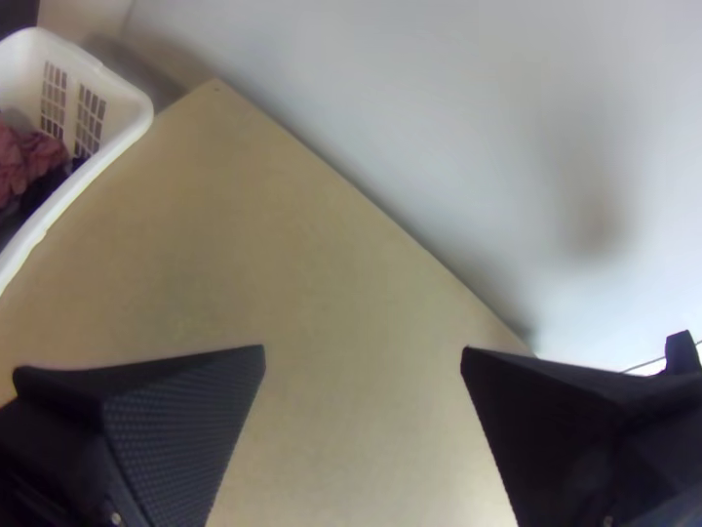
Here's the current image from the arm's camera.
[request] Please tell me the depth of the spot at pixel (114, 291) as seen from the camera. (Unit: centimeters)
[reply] Close to 27.7 cm.
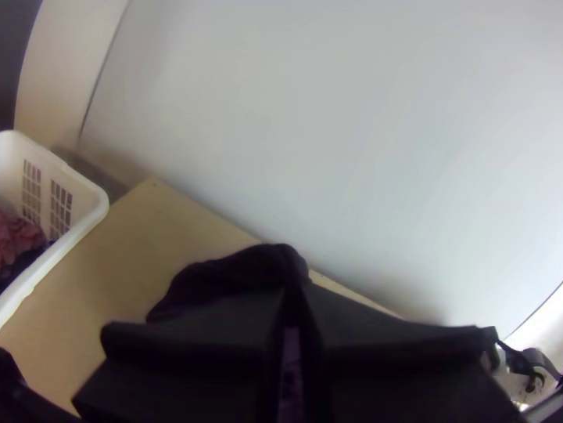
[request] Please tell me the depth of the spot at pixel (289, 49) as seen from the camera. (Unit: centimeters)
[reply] Close to 50.9 cm.
